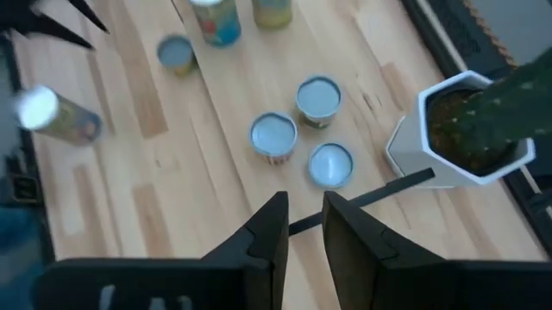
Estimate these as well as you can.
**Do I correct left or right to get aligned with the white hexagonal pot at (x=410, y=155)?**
Right.

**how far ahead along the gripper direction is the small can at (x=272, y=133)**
28.0 cm.

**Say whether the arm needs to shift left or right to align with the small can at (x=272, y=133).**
Left.

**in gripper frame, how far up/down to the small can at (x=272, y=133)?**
Down: 4.9 cm.

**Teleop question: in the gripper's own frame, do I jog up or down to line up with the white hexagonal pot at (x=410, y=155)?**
Down.

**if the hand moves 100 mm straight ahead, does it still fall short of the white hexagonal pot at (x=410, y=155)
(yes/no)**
Yes.

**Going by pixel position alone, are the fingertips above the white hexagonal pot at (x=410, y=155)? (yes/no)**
No.

